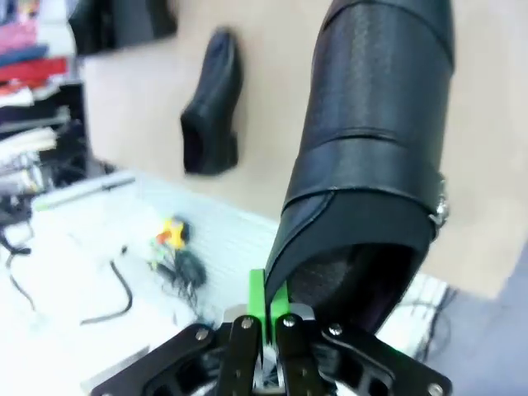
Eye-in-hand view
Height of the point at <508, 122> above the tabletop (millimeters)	0
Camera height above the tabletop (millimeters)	406
